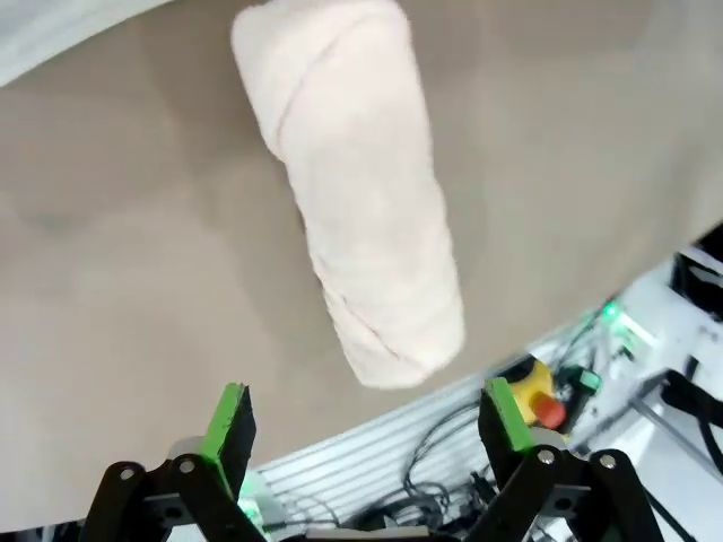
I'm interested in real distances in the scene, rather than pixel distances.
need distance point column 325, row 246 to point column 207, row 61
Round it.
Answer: 0.11 m
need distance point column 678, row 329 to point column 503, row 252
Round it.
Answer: 0.47 m
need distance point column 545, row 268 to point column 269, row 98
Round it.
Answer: 0.25 m
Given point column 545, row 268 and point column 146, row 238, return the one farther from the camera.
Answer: point column 545, row 268
